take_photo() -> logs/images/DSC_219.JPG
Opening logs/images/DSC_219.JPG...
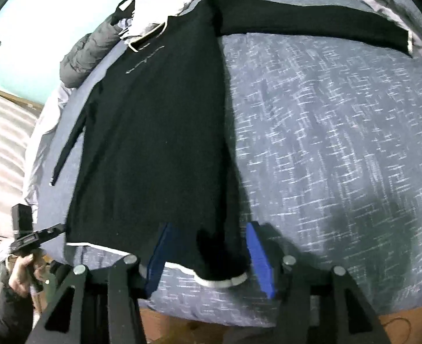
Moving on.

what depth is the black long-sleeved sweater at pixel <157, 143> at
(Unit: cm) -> 21.6 centimetres.
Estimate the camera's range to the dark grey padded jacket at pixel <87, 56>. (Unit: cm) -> 69.8 centimetres.
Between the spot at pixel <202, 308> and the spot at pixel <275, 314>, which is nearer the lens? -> The spot at pixel <275, 314>.
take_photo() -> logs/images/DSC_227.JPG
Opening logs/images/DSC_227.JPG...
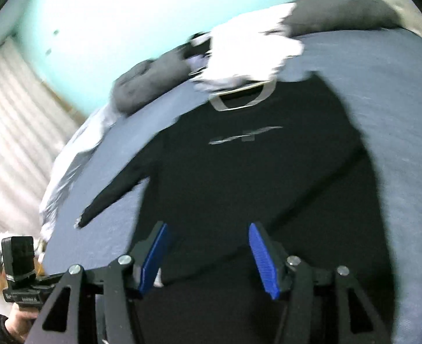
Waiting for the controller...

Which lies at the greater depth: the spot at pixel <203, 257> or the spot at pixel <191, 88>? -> The spot at pixel <191, 88>.
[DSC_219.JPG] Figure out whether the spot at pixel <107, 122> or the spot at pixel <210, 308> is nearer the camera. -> The spot at pixel <210, 308>.
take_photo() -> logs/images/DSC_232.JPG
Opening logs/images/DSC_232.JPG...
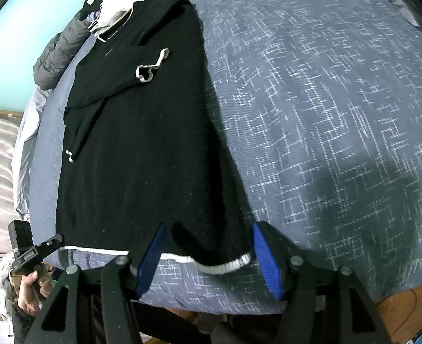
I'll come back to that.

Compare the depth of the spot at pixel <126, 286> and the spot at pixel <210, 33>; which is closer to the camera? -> The spot at pixel <126, 286>.
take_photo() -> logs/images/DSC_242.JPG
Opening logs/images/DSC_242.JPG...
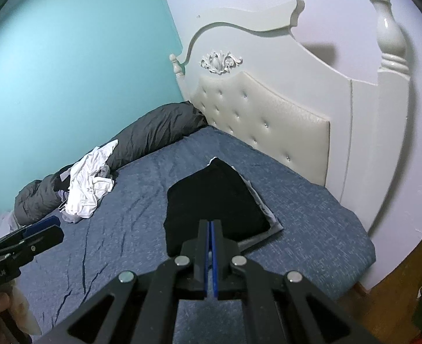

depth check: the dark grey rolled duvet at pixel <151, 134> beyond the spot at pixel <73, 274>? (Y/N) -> Y.
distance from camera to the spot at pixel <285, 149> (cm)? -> 55.6 centimetres.
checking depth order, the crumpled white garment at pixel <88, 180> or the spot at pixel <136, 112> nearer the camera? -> The crumpled white garment at pixel <88, 180>.
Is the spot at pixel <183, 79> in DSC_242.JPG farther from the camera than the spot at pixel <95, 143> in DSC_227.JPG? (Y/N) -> Y.
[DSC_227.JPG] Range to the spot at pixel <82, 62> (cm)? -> 108.6 centimetres.
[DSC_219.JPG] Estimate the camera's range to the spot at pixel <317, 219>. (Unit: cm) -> 10.4 centimetres.
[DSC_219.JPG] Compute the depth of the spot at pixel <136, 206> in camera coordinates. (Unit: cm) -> 20.3 centimetres.
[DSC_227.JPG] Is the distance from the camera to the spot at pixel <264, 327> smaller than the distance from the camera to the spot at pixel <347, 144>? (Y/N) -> Y.
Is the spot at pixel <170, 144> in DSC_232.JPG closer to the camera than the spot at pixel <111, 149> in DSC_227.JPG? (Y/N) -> Y.
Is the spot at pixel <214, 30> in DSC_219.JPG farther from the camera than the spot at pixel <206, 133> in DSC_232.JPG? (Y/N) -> Y.
